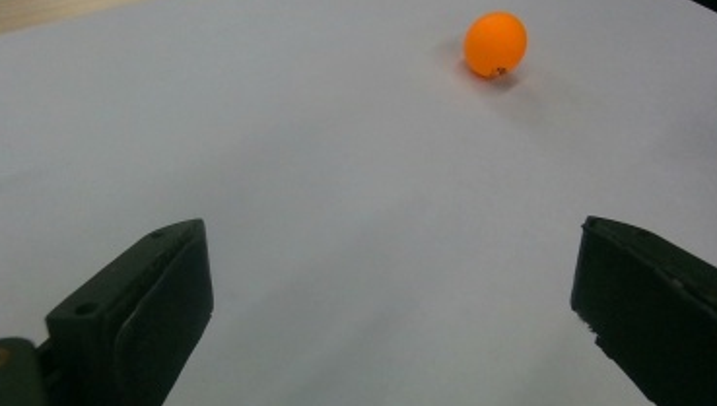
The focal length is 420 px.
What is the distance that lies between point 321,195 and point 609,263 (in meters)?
0.159

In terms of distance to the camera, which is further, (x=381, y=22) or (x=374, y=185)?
(x=381, y=22)

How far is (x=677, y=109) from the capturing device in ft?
0.987

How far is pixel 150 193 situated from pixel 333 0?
0.210 metres

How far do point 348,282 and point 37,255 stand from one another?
137mm

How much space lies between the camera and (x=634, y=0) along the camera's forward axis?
392mm

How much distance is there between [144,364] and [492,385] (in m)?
0.146

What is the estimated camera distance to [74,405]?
0.062 m

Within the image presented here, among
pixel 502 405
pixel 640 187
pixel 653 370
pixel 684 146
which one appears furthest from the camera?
pixel 684 146

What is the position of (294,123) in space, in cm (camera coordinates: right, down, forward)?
(-3.7, -4.6, 24.6)

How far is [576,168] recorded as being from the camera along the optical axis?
10.01 inches

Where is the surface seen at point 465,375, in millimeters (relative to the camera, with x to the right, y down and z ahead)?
(44, 72, 173)

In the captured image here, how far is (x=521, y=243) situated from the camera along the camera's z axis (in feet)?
0.710

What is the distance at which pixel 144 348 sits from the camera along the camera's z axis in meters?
0.068

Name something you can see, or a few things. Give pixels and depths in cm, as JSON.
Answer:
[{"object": "small orange plastic ball", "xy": [496, 43], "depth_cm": 26.8}]

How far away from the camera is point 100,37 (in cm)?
26.7

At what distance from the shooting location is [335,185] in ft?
0.731
